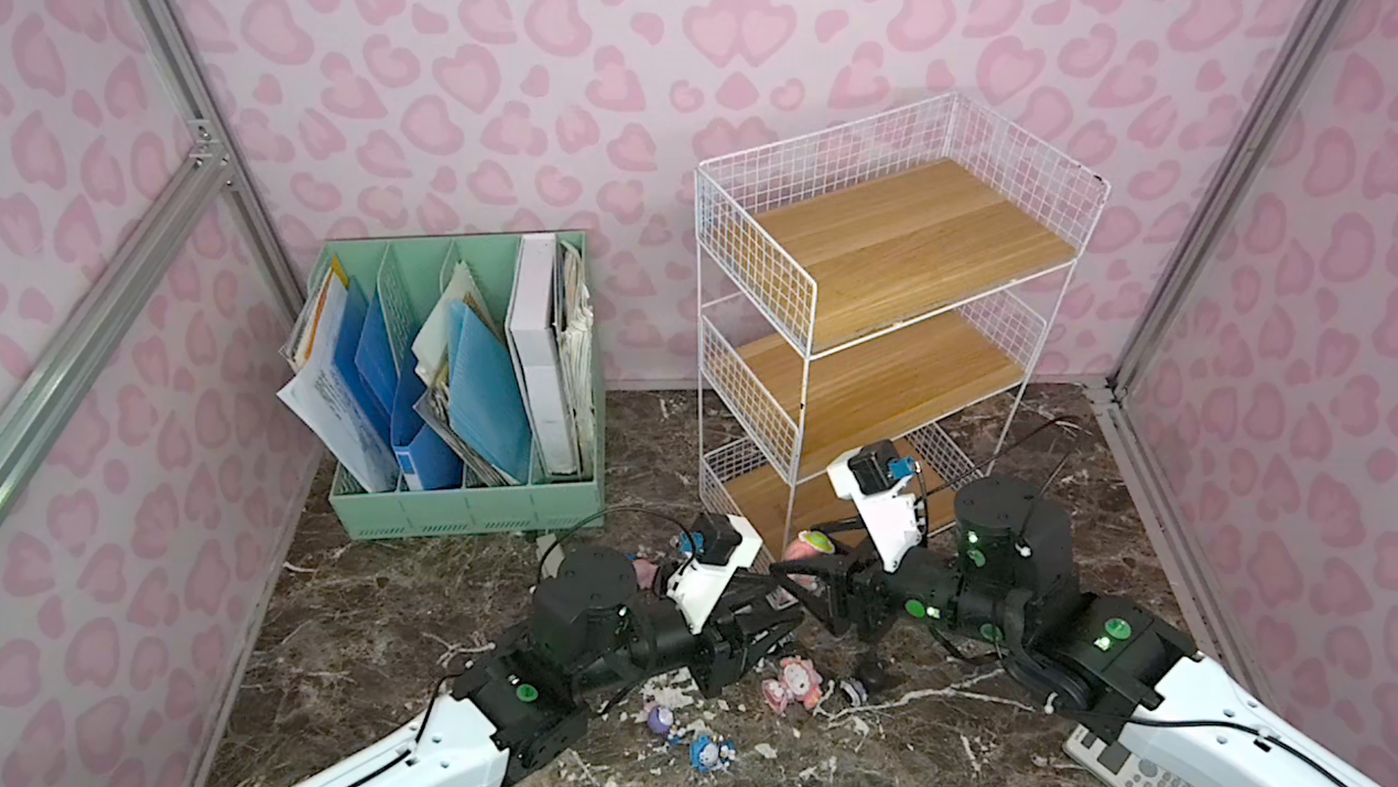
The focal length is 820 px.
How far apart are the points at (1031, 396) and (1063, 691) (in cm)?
79.3
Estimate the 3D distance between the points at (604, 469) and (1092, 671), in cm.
73.6
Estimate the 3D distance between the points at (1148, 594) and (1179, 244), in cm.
46.2
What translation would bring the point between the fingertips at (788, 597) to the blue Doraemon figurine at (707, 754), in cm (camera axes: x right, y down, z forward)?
-6.6, 18.8, 14.6
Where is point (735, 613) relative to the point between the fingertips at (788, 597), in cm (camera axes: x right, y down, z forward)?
-5.0, 0.1, -6.5
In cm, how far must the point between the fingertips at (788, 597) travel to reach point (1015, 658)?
21.1
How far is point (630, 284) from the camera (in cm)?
113.6
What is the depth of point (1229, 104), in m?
0.95
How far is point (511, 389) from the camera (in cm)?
99.4
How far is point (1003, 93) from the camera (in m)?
0.95
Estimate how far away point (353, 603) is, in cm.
100.9
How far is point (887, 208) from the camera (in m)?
0.82
